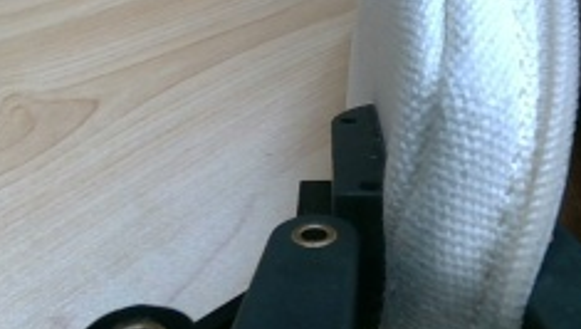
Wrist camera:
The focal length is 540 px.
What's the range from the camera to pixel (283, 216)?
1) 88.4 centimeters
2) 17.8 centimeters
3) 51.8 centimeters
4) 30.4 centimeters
2) 17.8 centimeters
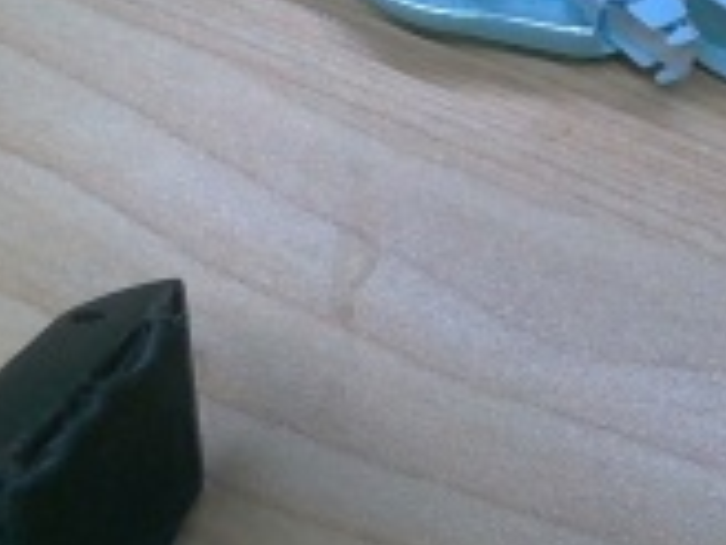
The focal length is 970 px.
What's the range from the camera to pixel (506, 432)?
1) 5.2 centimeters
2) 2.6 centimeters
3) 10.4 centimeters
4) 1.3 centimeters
3) 10.4 centimeters
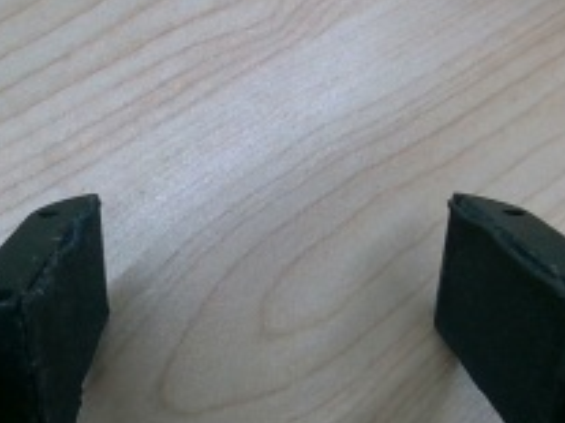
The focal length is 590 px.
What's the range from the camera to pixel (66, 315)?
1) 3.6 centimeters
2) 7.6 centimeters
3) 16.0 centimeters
2) 7.6 centimeters
